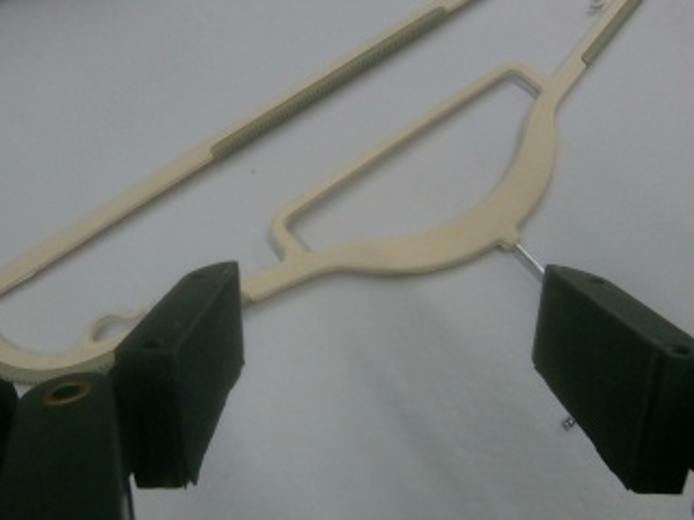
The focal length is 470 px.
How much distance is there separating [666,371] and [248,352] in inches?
5.90

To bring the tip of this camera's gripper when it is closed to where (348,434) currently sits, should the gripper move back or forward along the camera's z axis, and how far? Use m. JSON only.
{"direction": "forward", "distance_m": 0.060}

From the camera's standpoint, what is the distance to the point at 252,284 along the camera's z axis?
0.197 metres

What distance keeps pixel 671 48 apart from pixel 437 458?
0.773ft

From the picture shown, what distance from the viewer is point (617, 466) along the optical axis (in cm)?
7.6

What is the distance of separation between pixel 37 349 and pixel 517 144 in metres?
0.231

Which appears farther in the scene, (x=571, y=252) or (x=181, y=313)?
(x=571, y=252)

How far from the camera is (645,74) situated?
23.4 centimetres

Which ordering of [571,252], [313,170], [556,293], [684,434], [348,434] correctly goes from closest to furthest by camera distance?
[684,434], [556,293], [348,434], [571,252], [313,170]

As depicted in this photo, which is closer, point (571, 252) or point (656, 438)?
point (656, 438)

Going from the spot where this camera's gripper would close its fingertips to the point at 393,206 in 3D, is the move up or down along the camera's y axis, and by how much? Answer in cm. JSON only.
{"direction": "up", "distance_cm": 3.0}

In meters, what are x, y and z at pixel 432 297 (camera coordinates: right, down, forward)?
(0.035, 0.015, 0.192)

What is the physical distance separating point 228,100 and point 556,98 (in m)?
0.166

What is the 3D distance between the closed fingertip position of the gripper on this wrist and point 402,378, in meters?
0.078

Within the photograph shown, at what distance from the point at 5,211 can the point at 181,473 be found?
222 mm

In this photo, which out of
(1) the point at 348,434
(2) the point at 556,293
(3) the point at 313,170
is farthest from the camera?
(3) the point at 313,170

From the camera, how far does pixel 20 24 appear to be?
29.4cm

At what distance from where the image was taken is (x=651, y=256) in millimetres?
192

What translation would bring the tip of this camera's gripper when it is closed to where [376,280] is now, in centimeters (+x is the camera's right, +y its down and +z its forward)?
(0.4, 0.2, 8.5)

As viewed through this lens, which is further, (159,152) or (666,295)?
(159,152)

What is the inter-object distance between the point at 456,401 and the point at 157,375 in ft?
0.430

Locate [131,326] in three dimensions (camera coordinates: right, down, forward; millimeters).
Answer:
(-90, 28, 197)

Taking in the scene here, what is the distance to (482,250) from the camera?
19.6cm

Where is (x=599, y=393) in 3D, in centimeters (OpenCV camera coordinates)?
(4.3, 2.3, 8.0)

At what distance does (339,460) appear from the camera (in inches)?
6.63

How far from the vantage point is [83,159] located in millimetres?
240

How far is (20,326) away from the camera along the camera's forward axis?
20.2 centimetres
